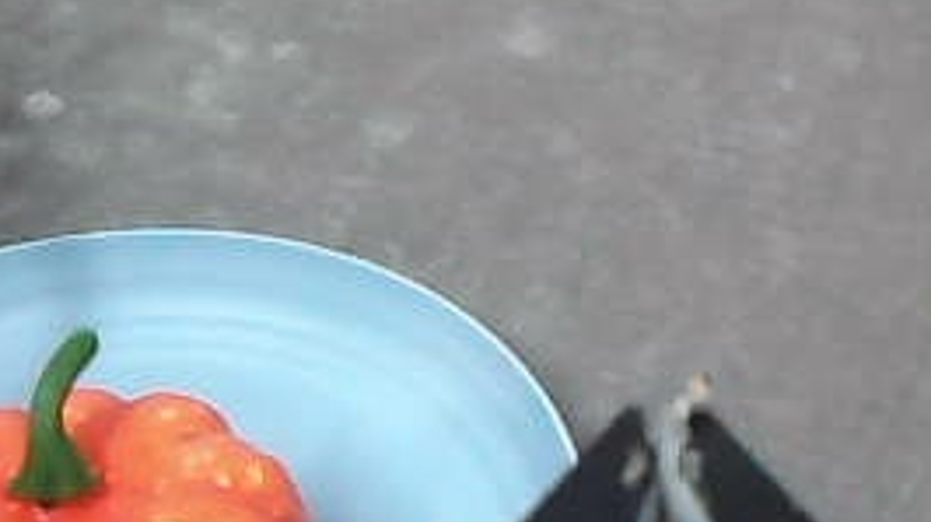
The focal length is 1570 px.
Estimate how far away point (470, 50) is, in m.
0.50
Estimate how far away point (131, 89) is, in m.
0.47
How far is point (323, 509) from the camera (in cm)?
34.4
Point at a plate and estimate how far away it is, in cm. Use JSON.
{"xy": [397, 397], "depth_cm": 36.4}
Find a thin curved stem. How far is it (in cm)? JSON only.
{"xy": [54, 415], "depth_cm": 27.1}
